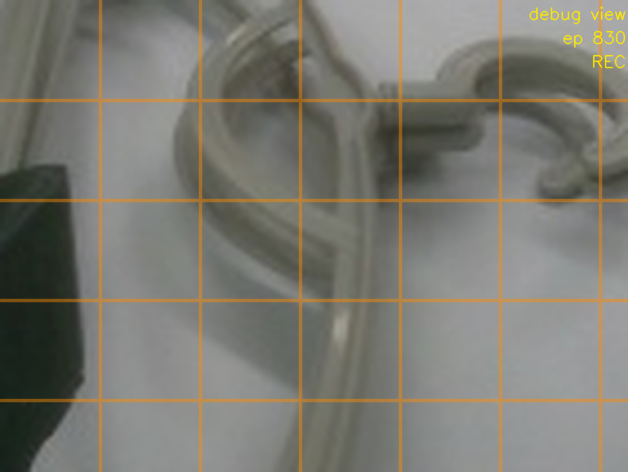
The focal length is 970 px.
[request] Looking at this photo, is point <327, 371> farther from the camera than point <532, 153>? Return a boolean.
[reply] false
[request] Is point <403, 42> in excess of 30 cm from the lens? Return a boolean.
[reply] true
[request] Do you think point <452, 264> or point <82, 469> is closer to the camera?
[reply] point <82, 469>
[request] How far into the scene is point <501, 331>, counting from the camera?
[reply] roughly 25.4 cm
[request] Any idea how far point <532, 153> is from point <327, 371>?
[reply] roughly 12.3 cm
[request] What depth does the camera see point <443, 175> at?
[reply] roughly 30.2 cm
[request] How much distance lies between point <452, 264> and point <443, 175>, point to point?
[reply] roughly 4.0 cm
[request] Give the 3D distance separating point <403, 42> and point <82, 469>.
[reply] roughly 20.4 cm
